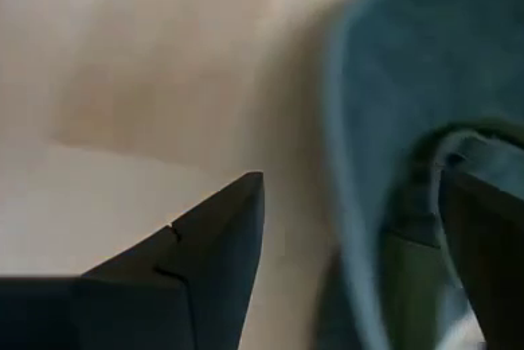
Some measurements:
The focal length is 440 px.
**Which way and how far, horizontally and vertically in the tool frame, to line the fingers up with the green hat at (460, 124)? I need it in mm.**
The sideways and vertical offset from the gripper's axis to the green hat at (460, 124) is 64 mm to the right and 24 mm down.

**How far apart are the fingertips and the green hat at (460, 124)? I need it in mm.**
The distance separating the green hat at (460, 124) from the fingertips is 123 mm.

